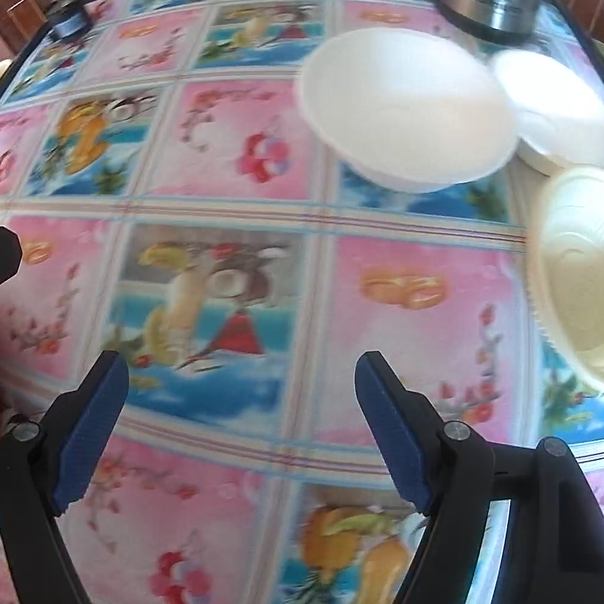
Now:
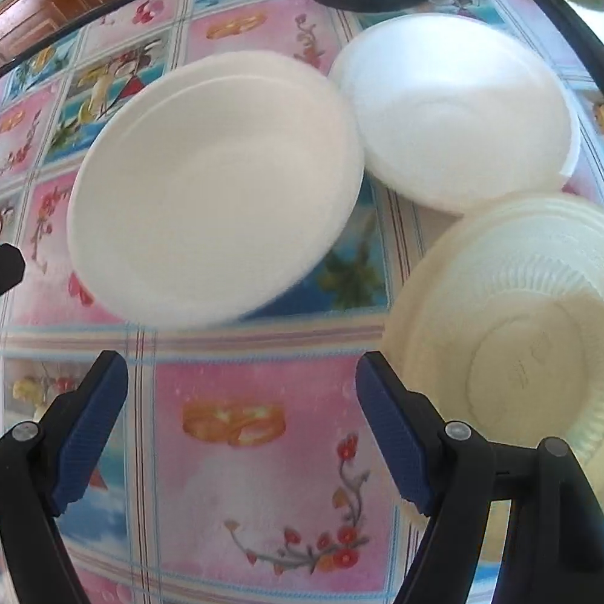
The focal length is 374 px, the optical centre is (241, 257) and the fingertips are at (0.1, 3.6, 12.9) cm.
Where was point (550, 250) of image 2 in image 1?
[600, 209]
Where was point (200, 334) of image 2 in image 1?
[381, 216]
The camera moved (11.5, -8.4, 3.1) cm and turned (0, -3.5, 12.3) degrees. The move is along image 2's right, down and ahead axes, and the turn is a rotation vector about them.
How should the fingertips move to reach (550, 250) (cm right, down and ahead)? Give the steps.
Match in image 1: (600, 209)
Lens distortion: too large to triangulate
Depth by eye ~ 12.1 cm
Right of the camera ~ 13.4 cm
Down from the camera ~ -0.3 cm
Offset = (right, down, depth) - fingertips = (13.4, -0.3, 12.1) - (0.1, 3.6, 12.9) = (13.3, -3.9, -0.8) cm
Between the fingers? no
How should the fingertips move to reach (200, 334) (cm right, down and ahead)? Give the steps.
Match in image 1: (381, 216)
Lens distortion: small
Corrected for the turn = (381, 216) rotated by (0, 3.5, -12.3) degrees = (395, 183)
Disparity in x = 395 - 200 = 195 px
Pixels from centre = 395 - 241 = 154 px
Depth = (focal length * move right - pixels from centre * move ahead) / disparity = (374 * 11.5 - 154 * 3.1) / 195 = (4301 - 477.4) / 195 = 3823.6 / 195 = 19.6 cm
Right of the camera = (x - centre x) * depth / focal length = (200 - 241) * 19.6 / 374 = -2.1 cm
Down from the camera = (y - centre y) * depth / focal length = (334 - 257) * 19.6 / 374 = 4.0 cm
Offset = (right, down, depth) - fingertips = (-2.1, 4.0, 19.6) - (0.1, 3.6, 12.9) = (-2.2, 0.4, 6.7) cm
Between the fingers? no
